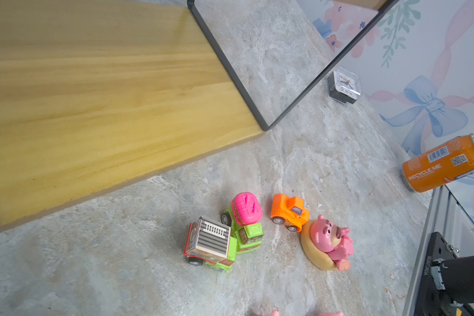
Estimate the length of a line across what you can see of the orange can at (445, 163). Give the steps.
Physical span ≈ 6.3 cm
Opposite edges: (438, 146), (452, 180)
Apparent span = √((452 - 438)² + (180 - 146)²) = 37 px
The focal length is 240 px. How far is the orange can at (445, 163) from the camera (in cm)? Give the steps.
Depth = focal length × physical span / apparent span = 240 × 6.3 / 37 = 40.9 cm
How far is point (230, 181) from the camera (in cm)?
27.0
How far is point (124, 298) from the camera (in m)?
0.180
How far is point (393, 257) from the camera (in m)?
0.370
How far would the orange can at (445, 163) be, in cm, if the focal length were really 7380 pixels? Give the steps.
Depth = focal length × physical span / apparent span = 7380 × 6.3 / 37 = 1256.6 cm
